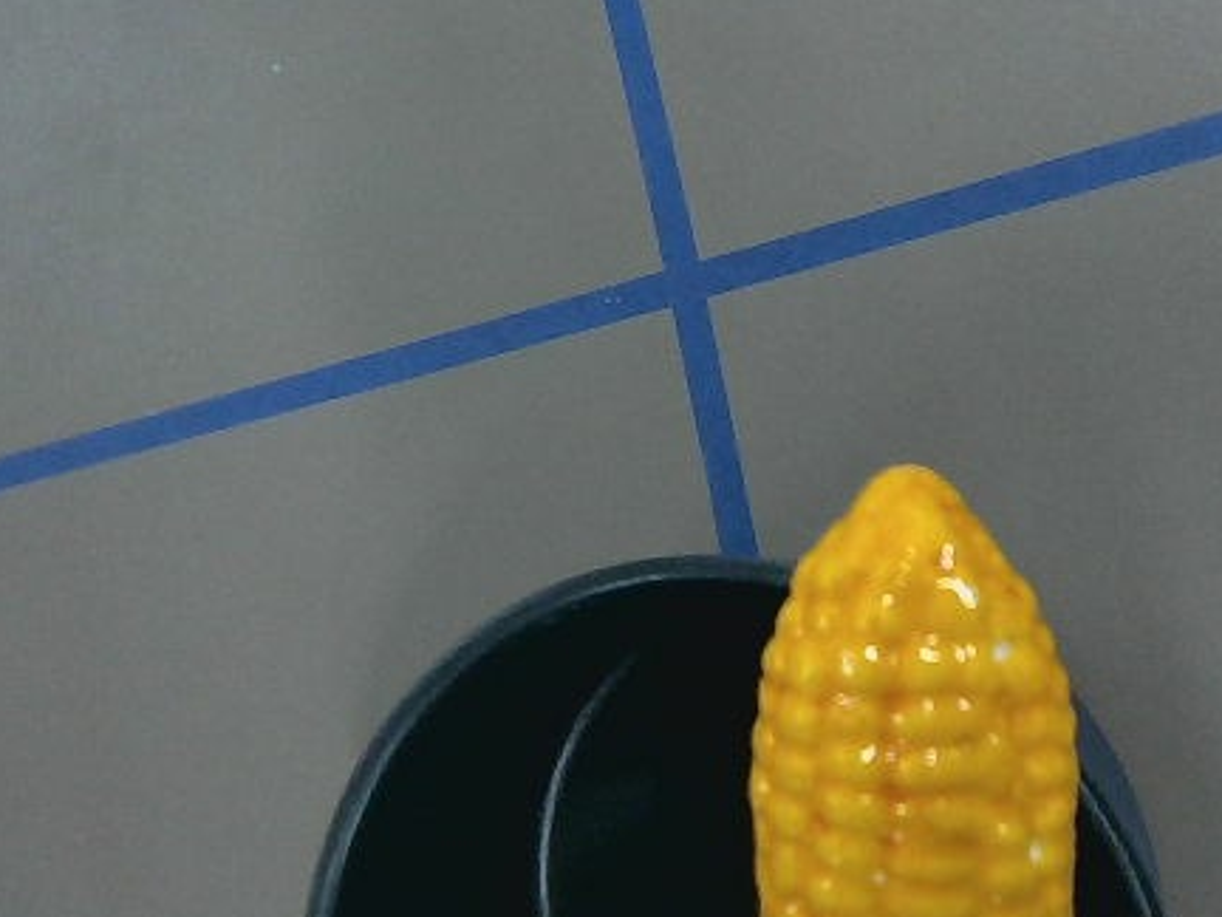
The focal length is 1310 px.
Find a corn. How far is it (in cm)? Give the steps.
Location: (915, 785)
Endpoints: (753, 747), (1073, 747)
Span in pixels = 1073 − 753 = 320 px
Physical span ≈ 3.6 cm
Distance from the camera = focal length × physical span ÷ span in pixels = 1310 × 3.6 ÷ 320 = 14.7 cm
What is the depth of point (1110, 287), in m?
0.32
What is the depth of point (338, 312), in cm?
37.7
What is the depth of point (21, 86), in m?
0.42
